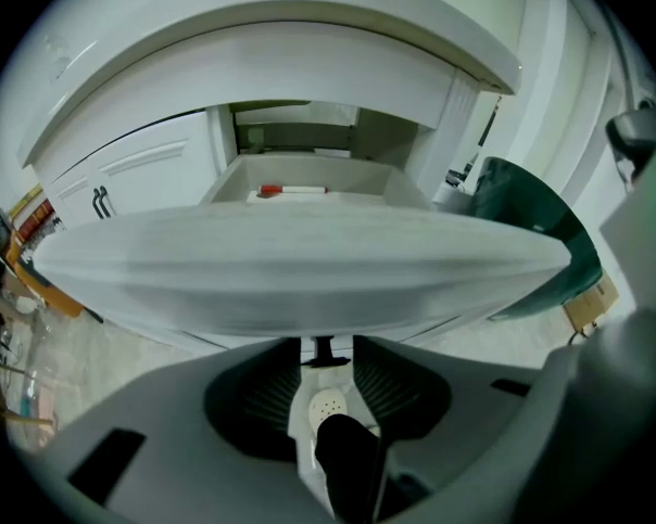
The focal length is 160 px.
What's the distance from my viewpoint to pixel (350,318)? Answer in a sentence. -> In this image, the depth of pixel (350,318) is roughly 9.2 cm.
closest to cam between pixel (224,164) and pixel (343,251)? Answer in a sentence. -> Pixel (224,164) and pixel (343,251) differ in depth, and the closer of them is pixel (343,251).
Estimate depth: pixel (381,384). Answer in a sentence. -> Along the camera's viewing axis, pixel (381,384) is 7.4 cm out.
Depth estimate for pixel (239,161), please. Answer in a sentence. -> The camera is separated from pixel (239,161) by 19.2 cm.
